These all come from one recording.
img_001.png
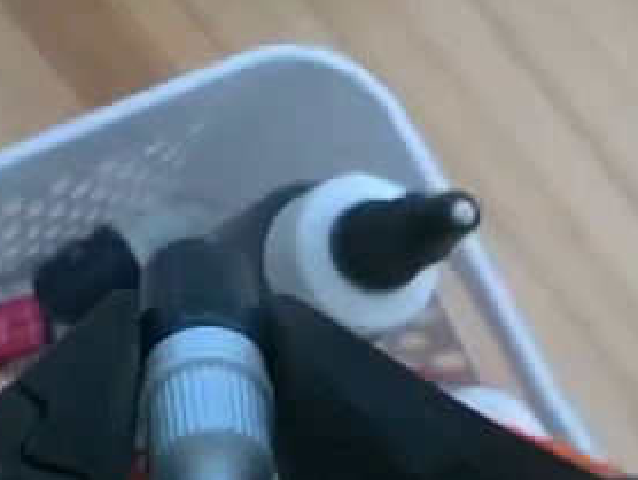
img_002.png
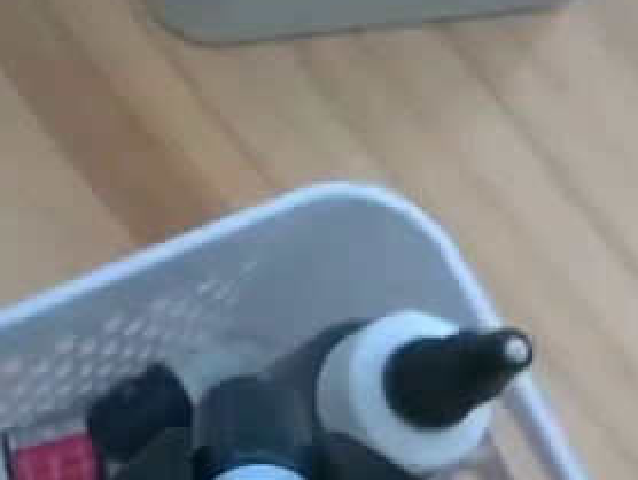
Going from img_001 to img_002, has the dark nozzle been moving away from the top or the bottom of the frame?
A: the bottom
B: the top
B
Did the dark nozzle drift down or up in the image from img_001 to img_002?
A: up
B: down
B
